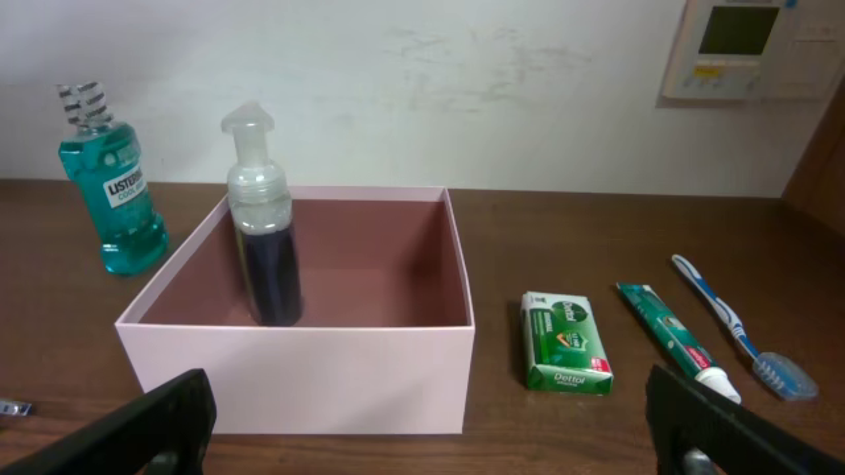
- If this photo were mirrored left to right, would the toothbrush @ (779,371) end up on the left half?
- Yes.
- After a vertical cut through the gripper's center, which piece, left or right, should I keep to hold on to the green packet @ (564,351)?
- Right.
